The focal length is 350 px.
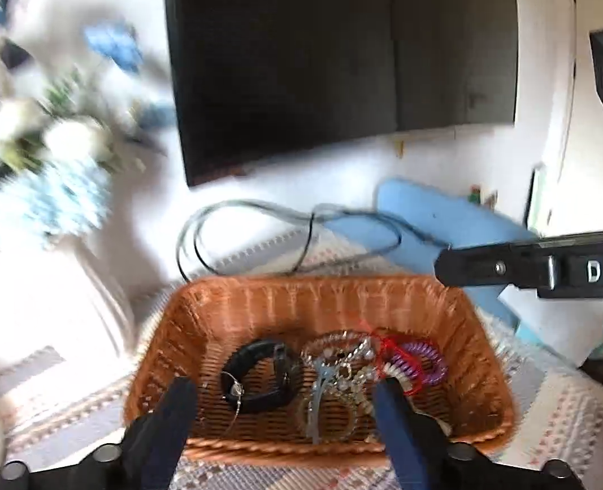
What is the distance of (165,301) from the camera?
0.413 meters

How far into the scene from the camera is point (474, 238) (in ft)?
1.594

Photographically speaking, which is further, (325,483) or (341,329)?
(341,329)

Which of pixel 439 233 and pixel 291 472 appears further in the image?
pixel 439 233

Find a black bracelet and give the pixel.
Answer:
(258, 376)

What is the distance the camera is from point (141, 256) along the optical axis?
40.6cm

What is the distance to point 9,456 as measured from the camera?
20.1 centimetres

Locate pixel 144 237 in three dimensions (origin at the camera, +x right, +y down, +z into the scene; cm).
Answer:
(-19.4, -1.3, 40.3)

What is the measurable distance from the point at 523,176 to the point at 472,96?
3.821ft

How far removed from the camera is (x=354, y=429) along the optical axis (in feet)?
0.797

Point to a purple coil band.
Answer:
[427, 363]

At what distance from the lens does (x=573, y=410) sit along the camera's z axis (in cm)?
24.7

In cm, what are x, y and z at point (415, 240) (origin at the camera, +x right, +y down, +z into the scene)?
(18.5, -1.0, 54.7)

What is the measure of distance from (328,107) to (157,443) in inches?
15.20

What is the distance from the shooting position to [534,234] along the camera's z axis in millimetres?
408

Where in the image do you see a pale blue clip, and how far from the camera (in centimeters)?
(315, 415), 24.0 centimeters

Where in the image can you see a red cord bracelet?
(400, 356)

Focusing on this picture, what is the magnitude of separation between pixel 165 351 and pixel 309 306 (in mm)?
148

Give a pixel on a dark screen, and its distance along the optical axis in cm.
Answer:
[341,28], 35.3 cm

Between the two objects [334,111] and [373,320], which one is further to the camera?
[334,111]

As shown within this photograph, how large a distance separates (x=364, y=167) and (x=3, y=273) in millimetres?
596

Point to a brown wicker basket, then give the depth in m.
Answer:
(476, 323), 0.276 m

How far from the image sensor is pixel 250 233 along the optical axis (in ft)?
1.692
